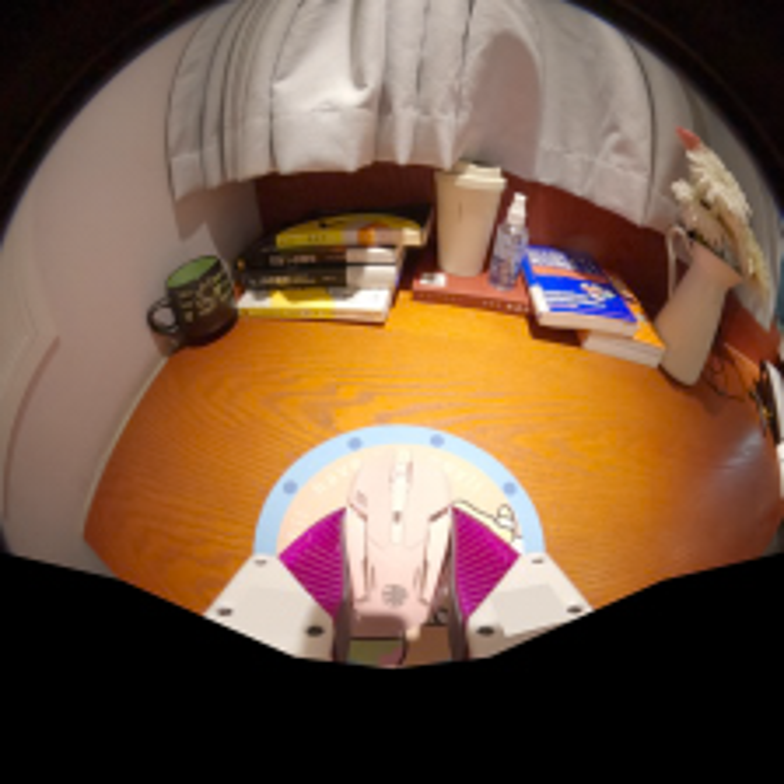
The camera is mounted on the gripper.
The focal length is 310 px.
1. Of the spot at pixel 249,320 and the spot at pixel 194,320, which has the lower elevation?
The spot at pixel 249,320.
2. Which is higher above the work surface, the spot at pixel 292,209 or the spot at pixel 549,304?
The spot at pixel 292,209.
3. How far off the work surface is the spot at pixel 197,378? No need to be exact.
0 millimetres.
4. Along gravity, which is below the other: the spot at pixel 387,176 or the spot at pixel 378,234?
The spot at pixel 378,234.
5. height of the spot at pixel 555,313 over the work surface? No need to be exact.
45 millimetres.
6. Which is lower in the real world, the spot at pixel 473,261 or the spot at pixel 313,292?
The spot at pixel 313,292.
